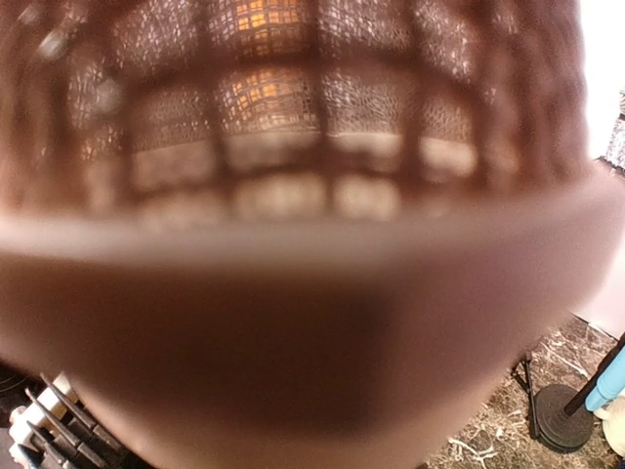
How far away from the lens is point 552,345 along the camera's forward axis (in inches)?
16.85

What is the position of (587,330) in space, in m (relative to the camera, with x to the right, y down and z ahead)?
(0.522, 0.175, 0.443)

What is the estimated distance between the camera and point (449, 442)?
0.321 m

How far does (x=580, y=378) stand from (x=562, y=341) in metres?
0.079

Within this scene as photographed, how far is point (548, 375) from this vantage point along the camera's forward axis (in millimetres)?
381

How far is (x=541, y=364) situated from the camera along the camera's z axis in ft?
1.311

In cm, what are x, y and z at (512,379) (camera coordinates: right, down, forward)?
(30.1, 20.7, 38.7)

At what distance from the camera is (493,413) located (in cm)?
34.5

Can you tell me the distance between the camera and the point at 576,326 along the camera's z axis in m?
0.453

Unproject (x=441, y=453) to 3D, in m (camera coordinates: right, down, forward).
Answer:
(0.162, 0.254, 0.310)

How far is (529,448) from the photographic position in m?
0.294

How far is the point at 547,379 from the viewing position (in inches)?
14.80

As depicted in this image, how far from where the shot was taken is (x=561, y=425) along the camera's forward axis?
294mm
